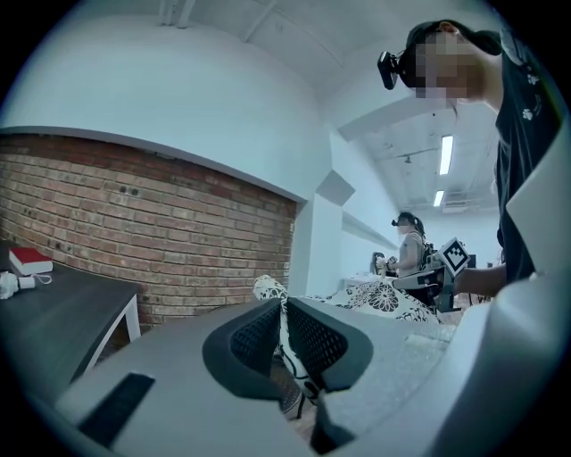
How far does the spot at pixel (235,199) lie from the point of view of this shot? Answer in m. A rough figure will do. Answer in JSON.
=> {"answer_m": 0.82}
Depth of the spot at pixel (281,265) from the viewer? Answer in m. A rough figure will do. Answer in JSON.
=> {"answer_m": 1.02}
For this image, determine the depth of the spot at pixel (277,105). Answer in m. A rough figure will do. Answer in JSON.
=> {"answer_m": 0.88}
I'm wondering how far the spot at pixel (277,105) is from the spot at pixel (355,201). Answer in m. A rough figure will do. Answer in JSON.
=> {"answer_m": 1.36}
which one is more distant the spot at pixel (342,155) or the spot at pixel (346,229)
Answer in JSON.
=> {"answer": "spot at pixel (346,229)"}
